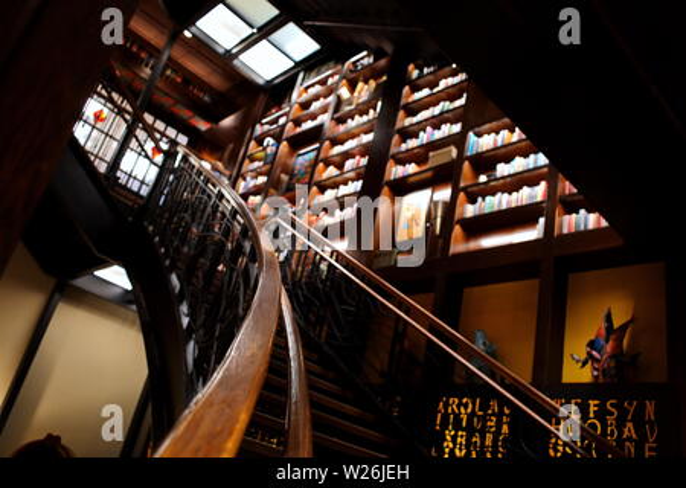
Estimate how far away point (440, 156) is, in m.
5.848
